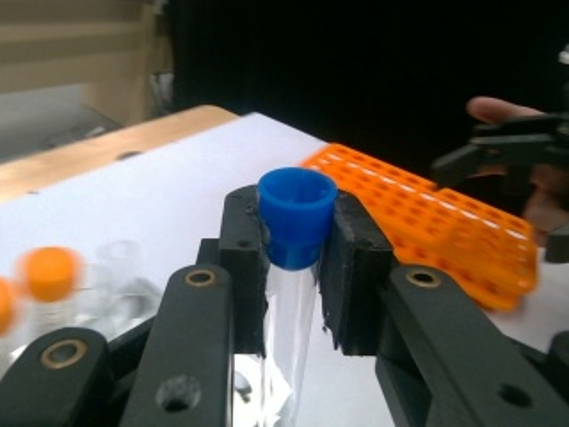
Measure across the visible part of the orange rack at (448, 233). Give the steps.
Physical size ≈ 23.9 cm
Opposite edges: (310, 158), (535, 281)
Size in the image = √((535 − 310)² + (281 − 158)²) = 256 px
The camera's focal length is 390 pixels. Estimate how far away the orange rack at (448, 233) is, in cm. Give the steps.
Depth = focal length × physical size / size in the image = 390 × 23.9 / 256 = 36.4 cm
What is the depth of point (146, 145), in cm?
54.8
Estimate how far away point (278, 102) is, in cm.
137.3
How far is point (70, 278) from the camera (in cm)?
14.3
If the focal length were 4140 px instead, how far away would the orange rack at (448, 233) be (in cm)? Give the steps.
Depth = focal length × physical size / size in the image = 4140 × 23.9 / 256 = 386.5 cm
